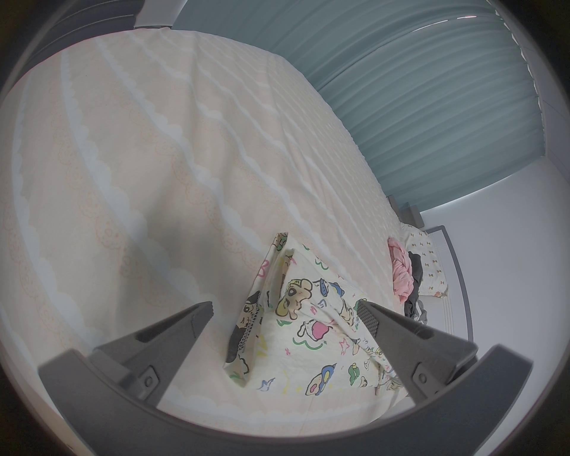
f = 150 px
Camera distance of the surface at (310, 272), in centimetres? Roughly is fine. 15 centimetres
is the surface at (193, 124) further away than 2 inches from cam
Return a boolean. True
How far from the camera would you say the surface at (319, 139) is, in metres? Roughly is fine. 0.41 metres
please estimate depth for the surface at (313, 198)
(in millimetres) 265 millimetres
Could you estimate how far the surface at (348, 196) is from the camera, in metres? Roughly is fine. 0.41 metres
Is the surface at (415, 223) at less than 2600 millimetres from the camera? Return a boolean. True
